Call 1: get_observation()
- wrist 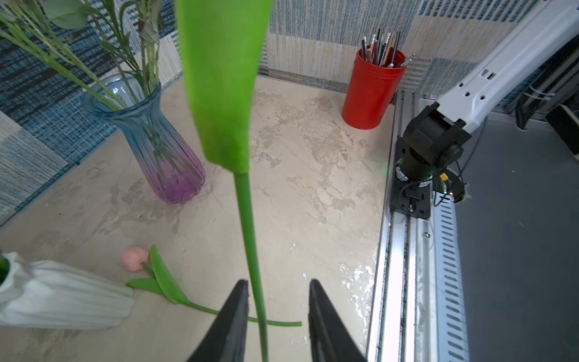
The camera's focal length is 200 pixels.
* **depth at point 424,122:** 35.2 centimeters
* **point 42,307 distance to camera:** 20.7 centimeters
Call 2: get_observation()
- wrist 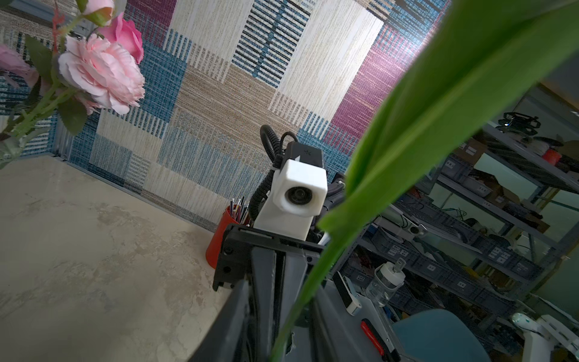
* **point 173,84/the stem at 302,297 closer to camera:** the stem at 302,297
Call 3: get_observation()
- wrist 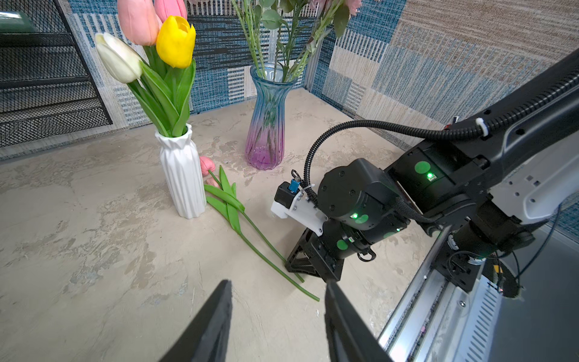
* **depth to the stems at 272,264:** 37.0 centimeters
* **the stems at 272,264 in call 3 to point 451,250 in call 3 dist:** 39.8 centimeters
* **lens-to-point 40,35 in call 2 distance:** 53.6 centimeters
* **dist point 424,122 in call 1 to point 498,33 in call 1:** 35.5 centimeters
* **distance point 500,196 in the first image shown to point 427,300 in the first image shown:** 28.1 centimeters
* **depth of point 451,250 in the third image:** 44.4 centimeters
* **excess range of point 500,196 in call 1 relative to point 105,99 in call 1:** 13.6 centimeters
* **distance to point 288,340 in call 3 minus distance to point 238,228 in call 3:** -10.3 centimeters
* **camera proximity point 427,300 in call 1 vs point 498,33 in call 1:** point 427,300 in call 1
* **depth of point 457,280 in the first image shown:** 33.4 centimeters
